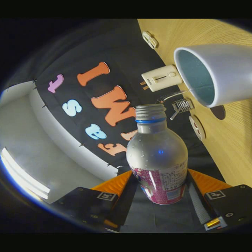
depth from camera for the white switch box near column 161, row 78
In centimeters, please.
41.7
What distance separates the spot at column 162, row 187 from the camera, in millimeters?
96
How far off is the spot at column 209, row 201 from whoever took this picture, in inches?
1.8
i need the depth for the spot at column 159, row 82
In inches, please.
17.1
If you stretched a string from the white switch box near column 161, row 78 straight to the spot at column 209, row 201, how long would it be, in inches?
18.8
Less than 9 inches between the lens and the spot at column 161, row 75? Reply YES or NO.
NO.
